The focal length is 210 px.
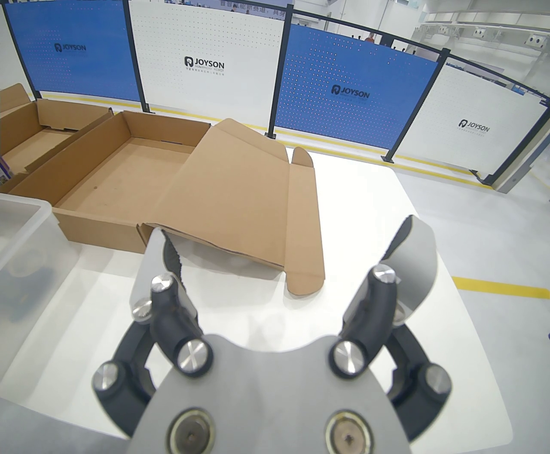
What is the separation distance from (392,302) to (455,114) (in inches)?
113.19

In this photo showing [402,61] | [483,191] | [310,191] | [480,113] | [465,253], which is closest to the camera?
[310,191]

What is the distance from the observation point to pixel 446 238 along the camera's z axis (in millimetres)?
1530

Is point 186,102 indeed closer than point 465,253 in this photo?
No

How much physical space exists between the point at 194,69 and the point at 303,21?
45.05 inches

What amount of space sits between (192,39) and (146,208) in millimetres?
2307

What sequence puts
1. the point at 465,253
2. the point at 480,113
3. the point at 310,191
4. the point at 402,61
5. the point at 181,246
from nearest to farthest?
the point at 181,246, the point at 310,191, the point at 465,253, the point at 402,61, the point at 480,113

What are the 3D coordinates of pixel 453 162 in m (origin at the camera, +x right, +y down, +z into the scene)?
(2.138, -0.649, 2.381)

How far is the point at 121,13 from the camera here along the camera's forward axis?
170.3cm

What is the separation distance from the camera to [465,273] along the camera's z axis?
4.279 ft

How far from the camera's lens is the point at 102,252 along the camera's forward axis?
11.29 inches

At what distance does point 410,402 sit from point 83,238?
1.273ft

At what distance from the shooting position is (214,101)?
2.250m

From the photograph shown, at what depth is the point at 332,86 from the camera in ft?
6.642

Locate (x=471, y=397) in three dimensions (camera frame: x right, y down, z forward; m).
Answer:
(0.245, 0.226, 0.227)

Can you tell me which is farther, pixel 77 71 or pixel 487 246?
pixel 77 71

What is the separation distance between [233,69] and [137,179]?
7.036 feet

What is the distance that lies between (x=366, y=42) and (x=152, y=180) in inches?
88.40

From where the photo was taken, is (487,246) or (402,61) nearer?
(487,246)

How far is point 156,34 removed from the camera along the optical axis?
71.84 inches

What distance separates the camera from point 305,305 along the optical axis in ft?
0.928

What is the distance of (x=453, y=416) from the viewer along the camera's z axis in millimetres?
211

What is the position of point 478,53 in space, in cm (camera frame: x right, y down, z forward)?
(231.1, -185.6, 209.6)
